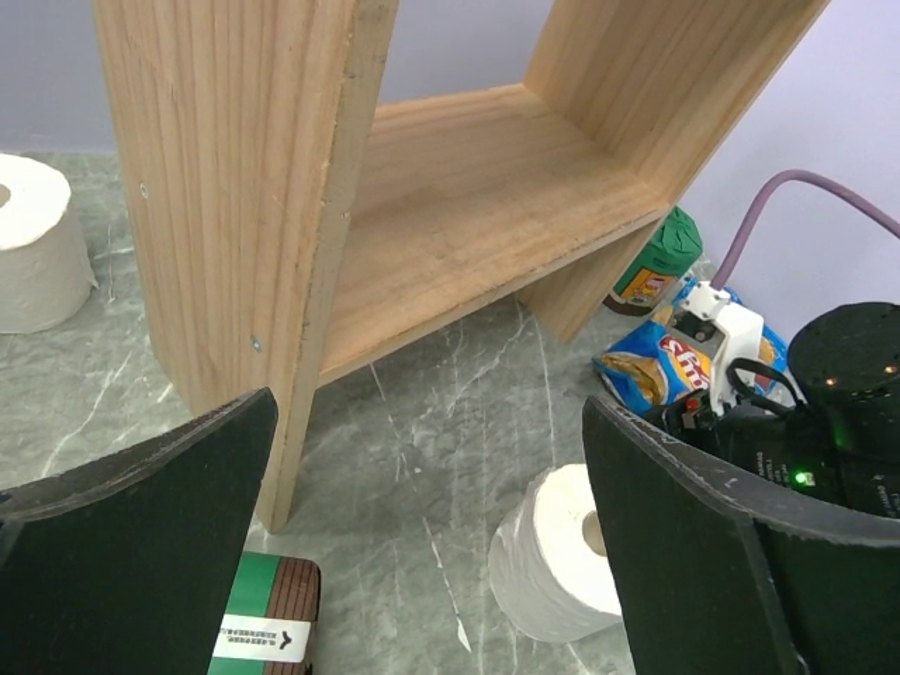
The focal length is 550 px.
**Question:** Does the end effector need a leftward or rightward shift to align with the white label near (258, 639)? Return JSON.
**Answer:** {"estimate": "left"}

